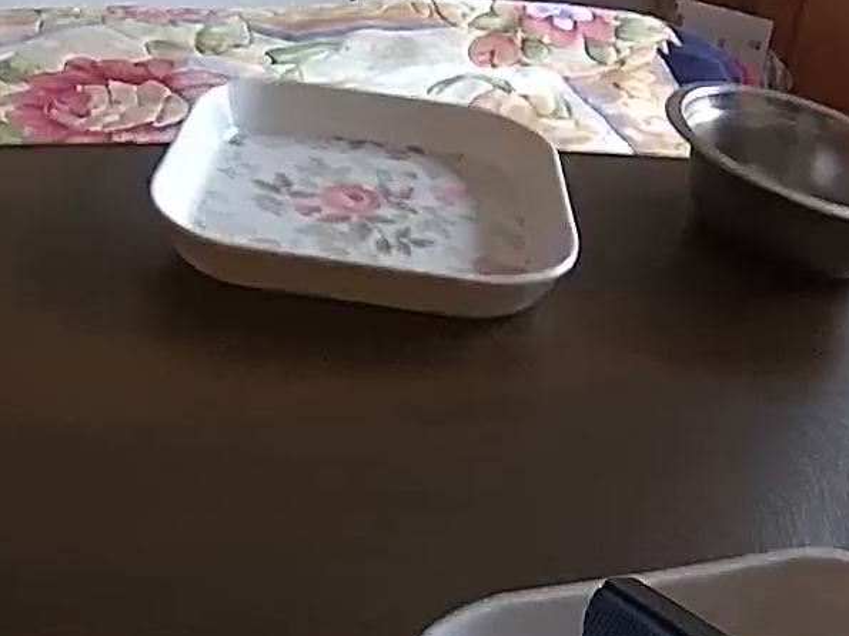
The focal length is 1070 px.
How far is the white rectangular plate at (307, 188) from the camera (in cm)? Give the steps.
True size ≈ 14.8 cm
Opposite edges: (158, 166), (575, 227)
Size in the image = √((575 - 158)² + (227 - 166)²) = 421 px
Depth = focal length · true size / size in the image = 1070 · 14.8 / 421 = 37.6 cm
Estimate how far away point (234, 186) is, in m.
0.39
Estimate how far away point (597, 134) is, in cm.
112.7
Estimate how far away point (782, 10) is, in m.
1.80
